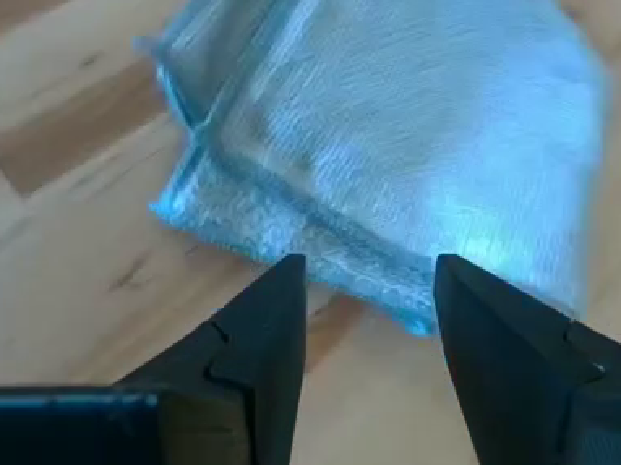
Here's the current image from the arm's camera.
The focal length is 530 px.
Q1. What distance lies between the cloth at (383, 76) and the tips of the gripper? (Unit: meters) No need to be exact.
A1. 0.11 meters

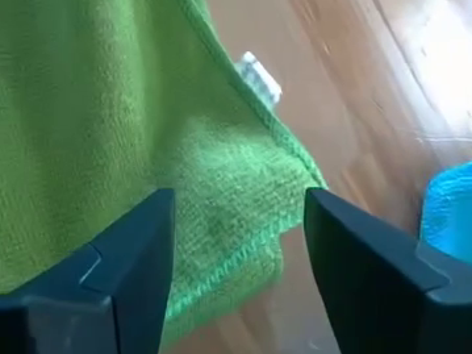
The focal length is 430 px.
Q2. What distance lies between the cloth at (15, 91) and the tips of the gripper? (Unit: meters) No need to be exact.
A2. 0.09 meters

